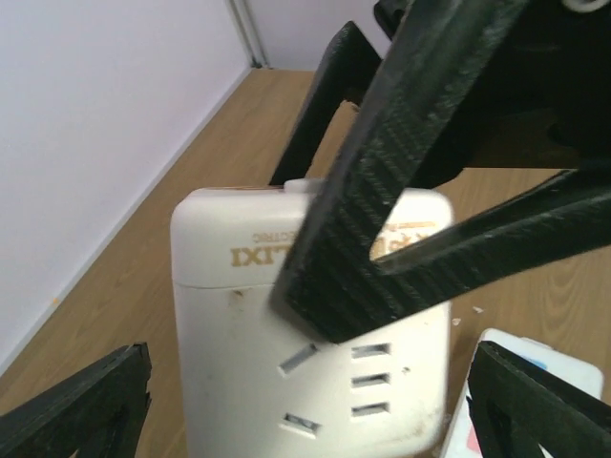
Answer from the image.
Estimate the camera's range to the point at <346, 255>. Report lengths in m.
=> 0.060
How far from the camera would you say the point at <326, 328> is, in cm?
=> 6.4
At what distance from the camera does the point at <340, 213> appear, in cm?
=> 5.8
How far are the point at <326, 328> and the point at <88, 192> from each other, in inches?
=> 20.0
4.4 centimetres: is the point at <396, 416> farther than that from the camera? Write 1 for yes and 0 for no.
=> 1
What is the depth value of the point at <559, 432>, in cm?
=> 6.1
